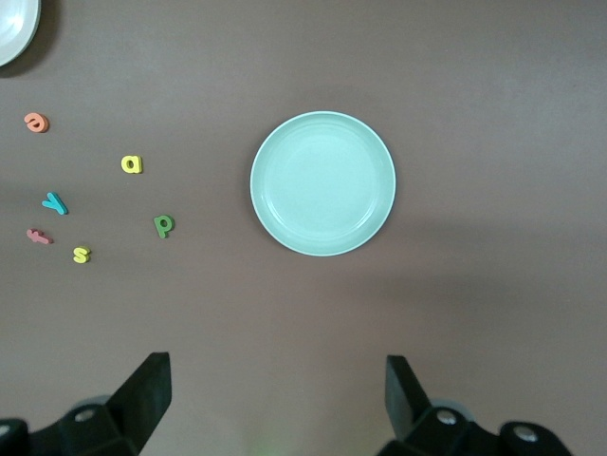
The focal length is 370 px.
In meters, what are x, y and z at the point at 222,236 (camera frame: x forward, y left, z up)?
(0.548, 0.125, -0.010)

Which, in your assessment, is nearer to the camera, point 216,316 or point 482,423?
point 216,316

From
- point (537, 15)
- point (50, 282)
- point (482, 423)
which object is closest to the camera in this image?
point (537, 15)

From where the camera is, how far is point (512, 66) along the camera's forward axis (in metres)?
0.486

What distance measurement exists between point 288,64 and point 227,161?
0.510 feet

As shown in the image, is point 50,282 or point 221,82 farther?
point 50,282

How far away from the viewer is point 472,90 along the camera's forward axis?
0.494m

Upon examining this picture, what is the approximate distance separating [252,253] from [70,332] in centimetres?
33.4

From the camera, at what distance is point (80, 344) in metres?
0.599

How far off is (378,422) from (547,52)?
2.023 ft

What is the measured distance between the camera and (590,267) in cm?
55.5

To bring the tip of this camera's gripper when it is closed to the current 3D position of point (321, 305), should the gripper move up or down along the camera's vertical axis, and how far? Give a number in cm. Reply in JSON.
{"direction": "down", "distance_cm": 5.9}

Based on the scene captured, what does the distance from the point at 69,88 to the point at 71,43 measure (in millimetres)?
58

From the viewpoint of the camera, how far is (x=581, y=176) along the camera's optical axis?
521mm

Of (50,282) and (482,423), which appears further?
(482,423)

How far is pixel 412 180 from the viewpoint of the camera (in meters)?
0.524

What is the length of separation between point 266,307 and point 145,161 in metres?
0.280

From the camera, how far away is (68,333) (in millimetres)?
594

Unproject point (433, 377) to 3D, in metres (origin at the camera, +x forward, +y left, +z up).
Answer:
(0.605, -0.212, -0.245)

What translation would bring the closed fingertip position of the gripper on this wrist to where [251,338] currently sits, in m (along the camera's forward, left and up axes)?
(0.428, 0.076, -0.116)

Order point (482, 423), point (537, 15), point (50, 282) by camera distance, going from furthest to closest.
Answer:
point (482, 423)
point (50, 282)
point (537, 15)

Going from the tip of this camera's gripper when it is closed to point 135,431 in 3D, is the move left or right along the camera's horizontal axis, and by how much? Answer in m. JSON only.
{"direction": "left", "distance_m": 0.045}

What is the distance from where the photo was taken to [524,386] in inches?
23.91

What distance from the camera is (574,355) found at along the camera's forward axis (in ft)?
1.943

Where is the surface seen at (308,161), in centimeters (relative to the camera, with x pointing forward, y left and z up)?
(51.3, -0.4, 9.5)

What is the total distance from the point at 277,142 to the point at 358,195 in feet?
0.443

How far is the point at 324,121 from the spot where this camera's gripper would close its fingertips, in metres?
0.387
